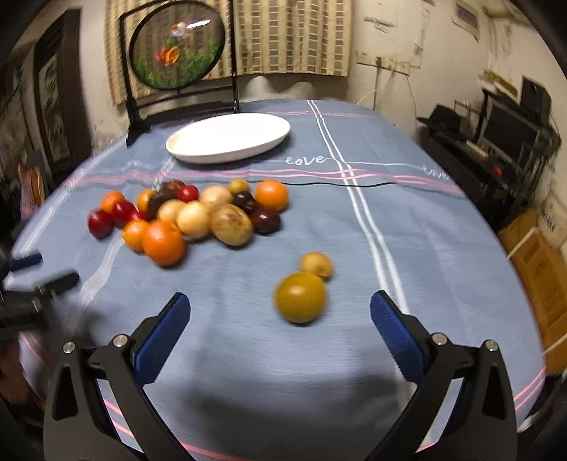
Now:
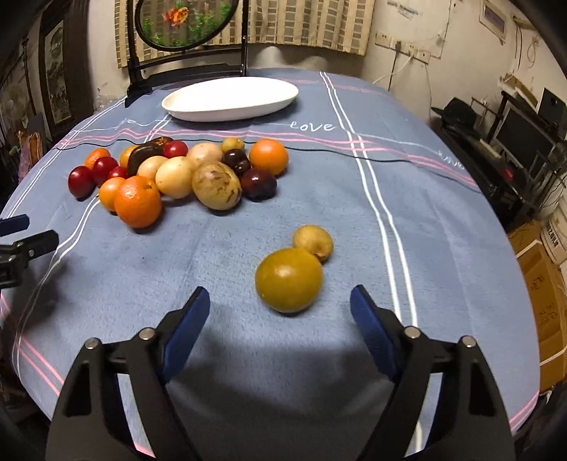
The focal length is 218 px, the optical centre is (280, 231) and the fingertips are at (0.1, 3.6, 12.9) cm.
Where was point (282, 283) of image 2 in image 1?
[296, 300]
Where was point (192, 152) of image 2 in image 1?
[204, 196]
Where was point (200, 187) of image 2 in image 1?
[218, 228]
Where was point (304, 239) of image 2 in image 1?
[309, 264]
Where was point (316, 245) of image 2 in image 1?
[319, 268]
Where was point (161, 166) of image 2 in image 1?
[181, 211]
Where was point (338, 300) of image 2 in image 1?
[343, 310]
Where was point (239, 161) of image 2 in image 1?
[247, 201]
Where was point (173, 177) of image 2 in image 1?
[193, 220]
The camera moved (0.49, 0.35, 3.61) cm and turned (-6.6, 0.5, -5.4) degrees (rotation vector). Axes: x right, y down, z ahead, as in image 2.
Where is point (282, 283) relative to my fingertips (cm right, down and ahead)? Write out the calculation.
Match in image 1: (296, 300)
Lens distortion: too large to triangulate
Estimated depth ≈ 11.2 cm
Right of the camera = (x - centre x) * depth / focal length = (282 - 280) * 11.2 / 218 = 0.1 cm
Down from the camera = (y - centre y) * depth / focal length = (283 - 231) * 11.2 / 218 = 2.7 cm
Offset = (right, down, depth) - fingertips = (0.1, 2.7, 11.2) - (0.1, 3.6, 12.9) = (0.0, -0.9, -1.7) cm
Is that point where the fingertips would close? maybe
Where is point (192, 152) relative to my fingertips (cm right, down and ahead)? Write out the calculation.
Match in image 1: (204, 196)
Lens distortion: too large to triangulate
Estimated depth ≈ 20.0 cm
Right of the camera ≈ -9.0 cm
Down from the camera ≈ -8.0 cm
Offset = (right, down, depth) - fingertips = (-9.0, -8.0, 20.0) - (0.1, 3.6, 12.9) = (-9.1, -11.6, 7.1) cm
Is that point where the fingertips would close? no
